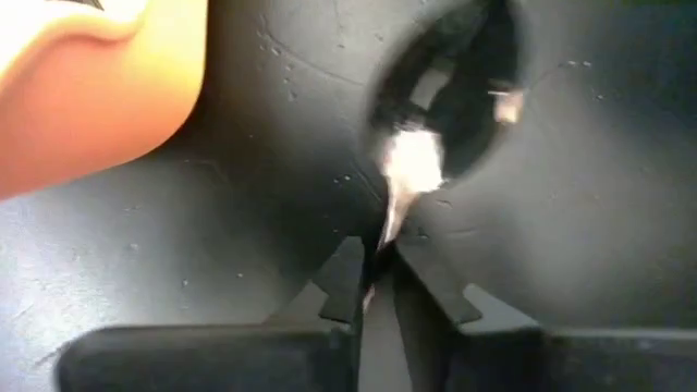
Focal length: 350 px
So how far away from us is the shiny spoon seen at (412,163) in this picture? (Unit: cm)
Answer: about 11.0 cm
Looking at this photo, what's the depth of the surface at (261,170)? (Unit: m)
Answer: about 0.109 m
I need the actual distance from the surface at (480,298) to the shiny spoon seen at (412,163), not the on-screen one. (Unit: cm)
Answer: about 5.2 cm
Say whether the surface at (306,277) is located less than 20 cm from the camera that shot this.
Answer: yep
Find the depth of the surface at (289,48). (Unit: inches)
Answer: about 4.1 in
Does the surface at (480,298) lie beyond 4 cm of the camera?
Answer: yep
